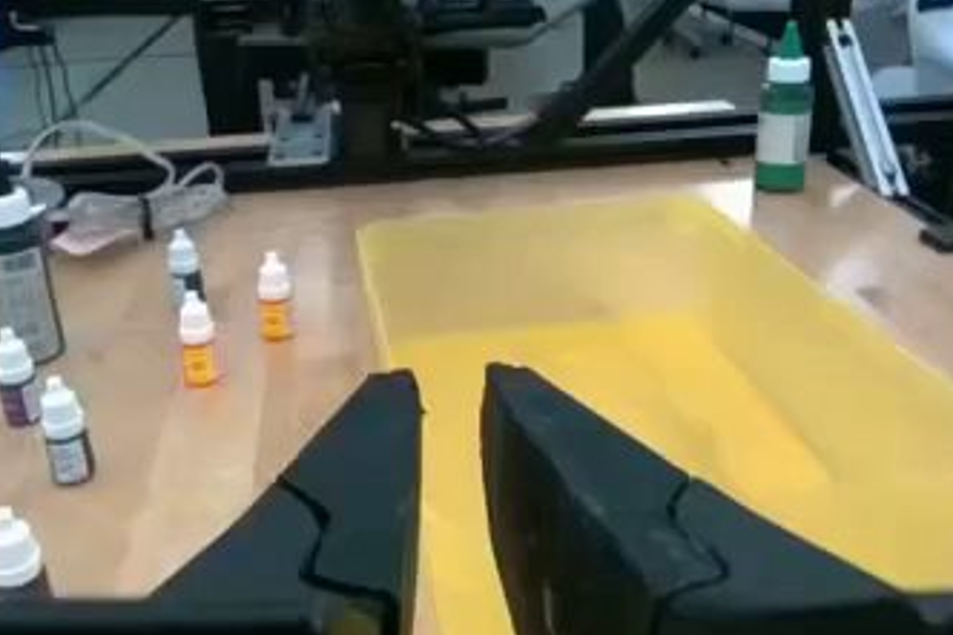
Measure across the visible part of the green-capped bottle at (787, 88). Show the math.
Physical size ~ 11.9 cm
Endpoints: (777, 192), (794, 26)
Size in pixels = sqrt((794 - 777)**2 + (192 - 26)**2) = 167 px
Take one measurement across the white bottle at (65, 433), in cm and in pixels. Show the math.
Physical size ~ 4.8 cm
Endpoints: (52, 377), (77, 483)
Size in pixels = sqrt((77 - 52)**2 + (483 - 377)**2) = 109 px
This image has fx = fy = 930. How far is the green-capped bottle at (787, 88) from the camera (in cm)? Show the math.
Depth = focal length * physical size / size in pixels = 930 * 11.9 / 167 = 66.3 cm
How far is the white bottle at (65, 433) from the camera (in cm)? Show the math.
Depth = focal length * physical size / size in pixels = 930 * 4.8 / 109 = 41.0 cm
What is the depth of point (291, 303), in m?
0.563
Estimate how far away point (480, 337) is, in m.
0.510
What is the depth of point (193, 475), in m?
0.409
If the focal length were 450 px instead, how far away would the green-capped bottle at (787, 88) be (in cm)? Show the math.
Depth = focal length * physical size / size in pixels = 450 * 11.9 / 167 = 32.1 cm
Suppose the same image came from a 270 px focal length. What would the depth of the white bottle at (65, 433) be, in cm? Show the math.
Depth = focal length * physical size / size in pixels = 270 * 4.8 / 109 = 11.9 cm
